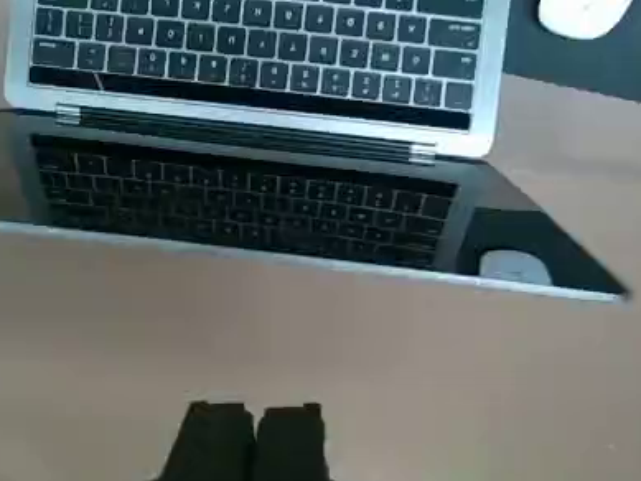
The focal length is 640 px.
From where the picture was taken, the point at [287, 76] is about 39.0 centimeters away.
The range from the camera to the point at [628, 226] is 50.1 centimeters.
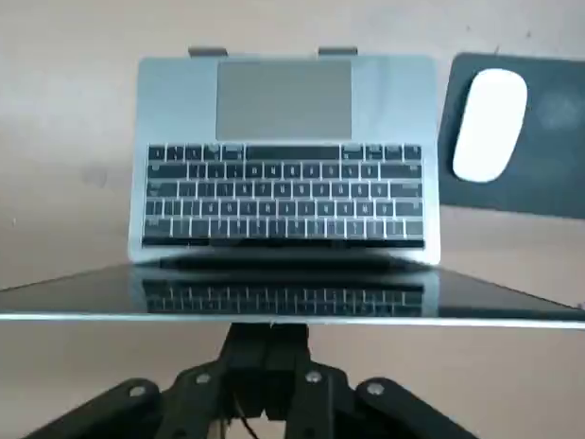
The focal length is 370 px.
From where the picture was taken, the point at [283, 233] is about 35.5 centimeters away.
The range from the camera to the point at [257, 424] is 52.2 centimeters.
